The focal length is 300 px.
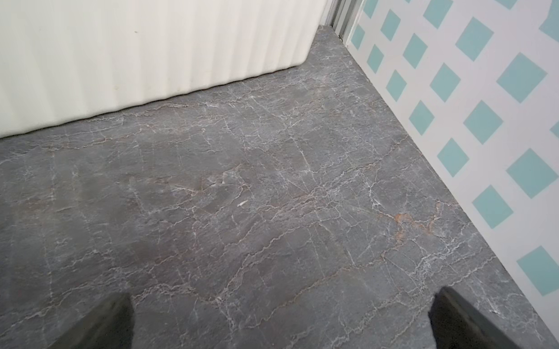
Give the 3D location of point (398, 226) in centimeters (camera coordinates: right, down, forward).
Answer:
(9.6, 3.8, 25.0)

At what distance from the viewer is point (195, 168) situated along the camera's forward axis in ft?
0.777

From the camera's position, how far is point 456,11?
30.9 cm

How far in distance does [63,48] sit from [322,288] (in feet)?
0.715

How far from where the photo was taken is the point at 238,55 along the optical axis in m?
0.275

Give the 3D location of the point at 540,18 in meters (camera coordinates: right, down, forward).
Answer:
(0.216, -0.120, 0.241)

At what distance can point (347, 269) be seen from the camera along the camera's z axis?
21.7 cm

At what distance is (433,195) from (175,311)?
0.753ft

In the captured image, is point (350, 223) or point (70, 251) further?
point (350, 223)

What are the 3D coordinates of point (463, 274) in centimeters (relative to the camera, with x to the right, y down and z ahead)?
(13.9, 6.9, 23.7)

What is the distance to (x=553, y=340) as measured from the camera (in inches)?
8.72

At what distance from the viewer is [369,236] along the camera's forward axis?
0.237 metres

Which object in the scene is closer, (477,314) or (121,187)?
(477,314)

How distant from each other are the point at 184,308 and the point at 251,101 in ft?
0.612

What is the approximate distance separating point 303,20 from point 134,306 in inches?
10.45

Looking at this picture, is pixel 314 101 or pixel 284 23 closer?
pixel 284 23

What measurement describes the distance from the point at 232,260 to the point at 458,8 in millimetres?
325

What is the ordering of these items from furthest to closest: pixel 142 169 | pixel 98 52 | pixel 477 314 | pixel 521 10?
pixel 521 10
pixel 142 169
pixel 98 52
pixel 477 314

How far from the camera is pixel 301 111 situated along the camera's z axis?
0.310m

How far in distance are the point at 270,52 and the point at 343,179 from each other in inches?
5.50

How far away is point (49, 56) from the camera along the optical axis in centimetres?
18.3

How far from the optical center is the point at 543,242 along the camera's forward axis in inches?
10.45

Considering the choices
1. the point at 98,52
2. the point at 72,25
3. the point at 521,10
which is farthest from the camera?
the point at 521,10
